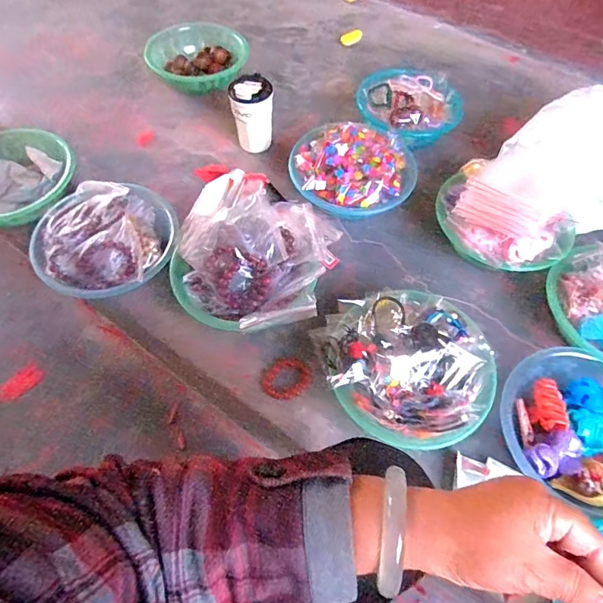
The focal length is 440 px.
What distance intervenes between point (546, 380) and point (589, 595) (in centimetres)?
46.8

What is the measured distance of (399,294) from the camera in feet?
2.23

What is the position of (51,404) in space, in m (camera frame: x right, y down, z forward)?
(-0.523, 0.215, 0.917)

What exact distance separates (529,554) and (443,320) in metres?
0.41

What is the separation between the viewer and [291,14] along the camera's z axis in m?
1.23

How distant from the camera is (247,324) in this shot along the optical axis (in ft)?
2.11

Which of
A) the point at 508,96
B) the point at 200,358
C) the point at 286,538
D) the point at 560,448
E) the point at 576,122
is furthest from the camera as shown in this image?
the point at 508,96

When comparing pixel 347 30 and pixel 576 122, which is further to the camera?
pixel 347 30

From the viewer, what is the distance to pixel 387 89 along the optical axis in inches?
37.35

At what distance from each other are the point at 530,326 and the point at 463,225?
0.681 feet

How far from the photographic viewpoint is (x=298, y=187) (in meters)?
0.83

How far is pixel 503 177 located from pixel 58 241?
77.1 cm

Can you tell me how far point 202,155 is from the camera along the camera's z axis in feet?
3.10

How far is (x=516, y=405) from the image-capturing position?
66.1 cm

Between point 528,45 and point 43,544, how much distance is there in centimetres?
148.9

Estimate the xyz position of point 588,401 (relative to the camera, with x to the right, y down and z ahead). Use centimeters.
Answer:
(41.9, 14.6, 63.9)

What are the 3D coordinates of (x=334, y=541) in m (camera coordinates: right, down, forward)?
(0.020, 0.146, 0.266)

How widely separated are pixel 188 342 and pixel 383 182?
45.3 cm

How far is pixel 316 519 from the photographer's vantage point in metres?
0.27

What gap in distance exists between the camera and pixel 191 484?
0.952 feet

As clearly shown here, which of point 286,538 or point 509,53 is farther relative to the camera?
point 509,53

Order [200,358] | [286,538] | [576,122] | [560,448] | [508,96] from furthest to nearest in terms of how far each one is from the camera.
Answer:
1. [508,96]
2. [576,122]
3. [200,358]
4. [560,448]
5. [286,538]

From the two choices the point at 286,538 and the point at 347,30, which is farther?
the point at 347,30
